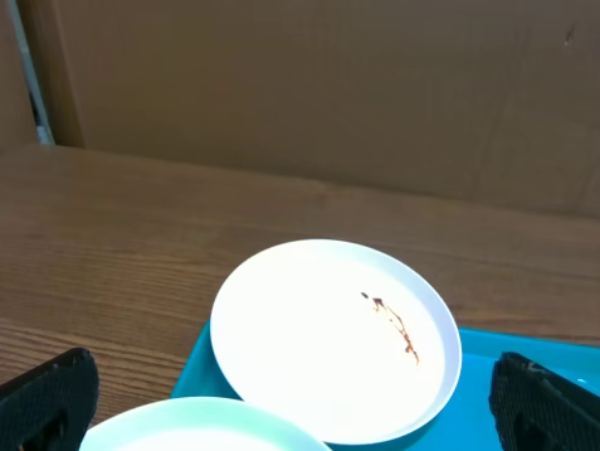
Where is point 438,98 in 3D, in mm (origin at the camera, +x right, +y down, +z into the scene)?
(182, -166, 538)

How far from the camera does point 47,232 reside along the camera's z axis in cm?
44.1

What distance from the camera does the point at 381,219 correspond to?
1.731 feet

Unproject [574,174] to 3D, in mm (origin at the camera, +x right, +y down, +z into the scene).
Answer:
(373, -69, 555)

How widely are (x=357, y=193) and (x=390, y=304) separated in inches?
10.73

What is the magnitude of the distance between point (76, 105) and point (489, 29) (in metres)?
0.630

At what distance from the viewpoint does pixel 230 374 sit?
26.7 centimetres

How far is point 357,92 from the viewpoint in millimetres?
557

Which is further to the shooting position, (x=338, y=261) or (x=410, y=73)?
(x=410, y=73)

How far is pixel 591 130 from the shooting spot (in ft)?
1.715

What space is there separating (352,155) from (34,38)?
20.94 inches

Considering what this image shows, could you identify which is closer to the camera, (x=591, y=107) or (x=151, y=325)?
(x=151, y=325)

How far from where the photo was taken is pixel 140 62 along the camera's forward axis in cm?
61.1

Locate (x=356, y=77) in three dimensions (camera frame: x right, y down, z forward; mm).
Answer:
(75, -198, 547)

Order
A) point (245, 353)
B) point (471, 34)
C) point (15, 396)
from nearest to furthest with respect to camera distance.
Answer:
point (15, 396) < point (245, 353) < point (471, 34)

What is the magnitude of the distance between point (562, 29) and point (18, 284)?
633 mm

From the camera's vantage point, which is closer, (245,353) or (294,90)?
(245,353)

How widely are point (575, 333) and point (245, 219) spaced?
356 millimetres

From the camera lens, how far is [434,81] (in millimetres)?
527

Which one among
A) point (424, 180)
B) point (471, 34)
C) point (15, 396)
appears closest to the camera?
point (15, 396)

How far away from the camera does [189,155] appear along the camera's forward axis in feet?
2.195

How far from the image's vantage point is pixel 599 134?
0.523m

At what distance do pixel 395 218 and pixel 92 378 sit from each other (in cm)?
47.5
